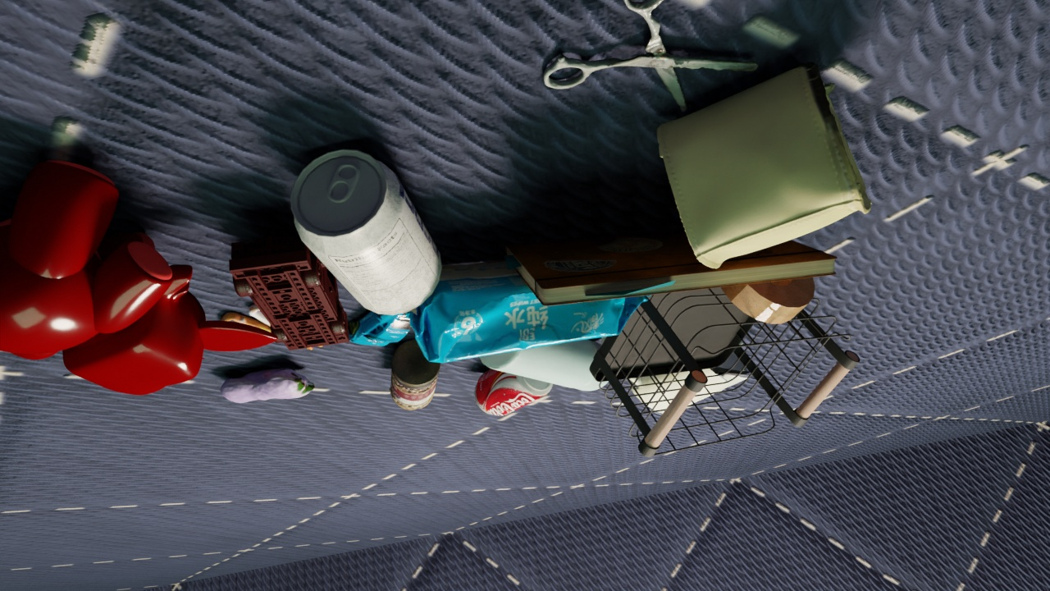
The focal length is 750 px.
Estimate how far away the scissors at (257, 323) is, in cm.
76.9
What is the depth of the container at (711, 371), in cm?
79.0
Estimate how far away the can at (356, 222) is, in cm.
55.7
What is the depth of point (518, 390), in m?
0.951
